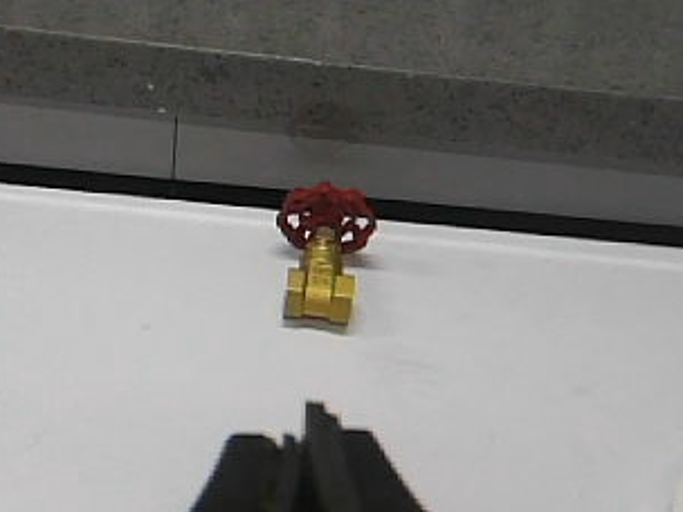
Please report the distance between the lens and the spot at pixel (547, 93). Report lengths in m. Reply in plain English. The spot at pixel (547, 93) appears at a camera distance of 0.596 metres.
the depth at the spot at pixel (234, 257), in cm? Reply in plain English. The spot at pixel (234, 257) appears at a camera distance of 59.8 centimetres.
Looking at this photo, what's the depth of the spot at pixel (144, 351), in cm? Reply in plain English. From the lens, the spot at pixel (144, 351) is about 52.5 centimetres away.
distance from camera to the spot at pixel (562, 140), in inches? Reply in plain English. The camera sees the spot at pixel (562, 140) at a depth of 24.2 inches.
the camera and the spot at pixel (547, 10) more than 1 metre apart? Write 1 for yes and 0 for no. 0
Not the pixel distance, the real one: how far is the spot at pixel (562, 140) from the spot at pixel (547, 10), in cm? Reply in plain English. distance from the spot at pixel (562, 140) to the spot at pixel (547, 10) is roughly 11.3 centimetres
